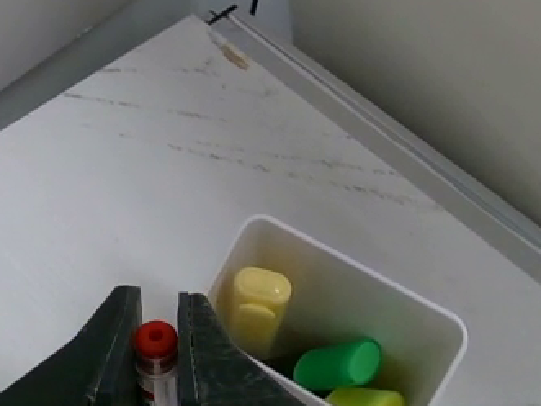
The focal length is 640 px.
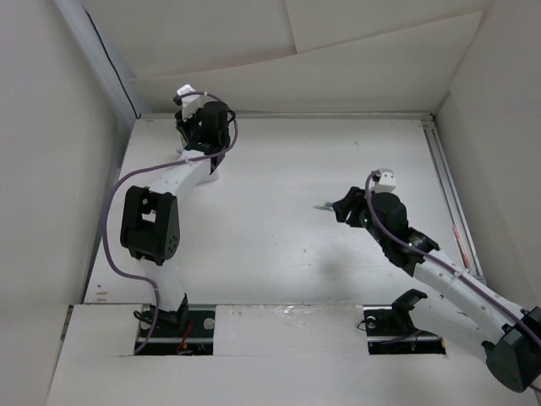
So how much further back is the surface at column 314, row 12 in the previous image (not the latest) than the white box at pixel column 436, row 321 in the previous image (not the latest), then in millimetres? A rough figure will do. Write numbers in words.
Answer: two hundred ninety-two millimetres
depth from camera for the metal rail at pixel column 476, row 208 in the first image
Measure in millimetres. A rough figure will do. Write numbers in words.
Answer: four hundred fifty-two millimetres
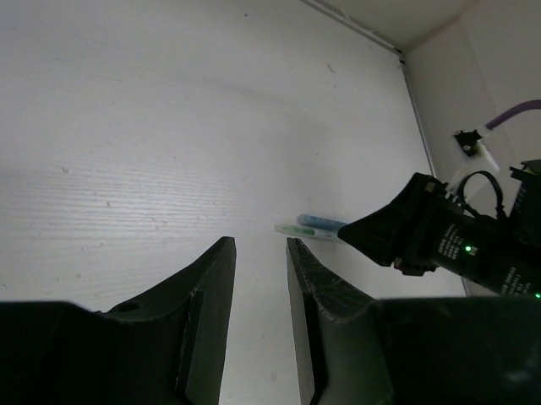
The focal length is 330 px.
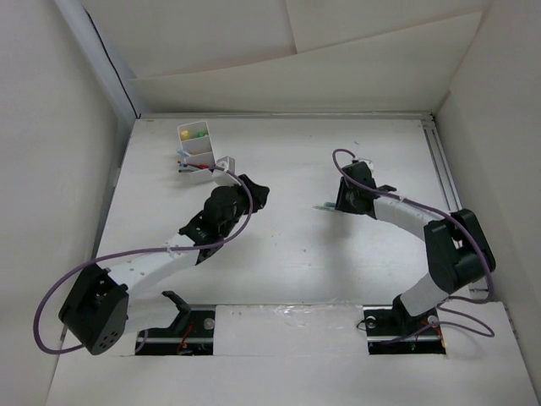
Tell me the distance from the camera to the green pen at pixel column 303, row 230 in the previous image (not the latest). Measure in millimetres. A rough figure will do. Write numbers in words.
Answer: four hundred two millimetres
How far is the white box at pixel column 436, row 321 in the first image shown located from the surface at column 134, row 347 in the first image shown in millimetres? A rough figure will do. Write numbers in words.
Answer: one hundred sixty millimetres
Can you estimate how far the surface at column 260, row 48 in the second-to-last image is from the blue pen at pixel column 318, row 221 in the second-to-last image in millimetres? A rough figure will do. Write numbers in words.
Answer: two hundred fifty millimetres
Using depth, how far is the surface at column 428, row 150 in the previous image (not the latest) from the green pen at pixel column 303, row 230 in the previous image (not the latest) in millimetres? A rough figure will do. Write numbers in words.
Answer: four hundred forty-five millimetres
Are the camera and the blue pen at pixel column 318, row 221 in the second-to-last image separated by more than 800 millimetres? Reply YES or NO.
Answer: NO
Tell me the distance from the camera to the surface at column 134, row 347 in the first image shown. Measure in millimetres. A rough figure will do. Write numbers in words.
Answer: one hundred eighteen millimetres
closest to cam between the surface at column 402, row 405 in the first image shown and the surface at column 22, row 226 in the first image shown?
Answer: the surface at column 402, row 405 in the first image shown
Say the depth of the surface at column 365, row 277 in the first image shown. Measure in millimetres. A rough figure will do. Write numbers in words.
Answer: two hundred fifty-five millimetres
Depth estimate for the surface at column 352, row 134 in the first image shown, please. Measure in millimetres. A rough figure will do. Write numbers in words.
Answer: four hundred sixty-seven millimetres
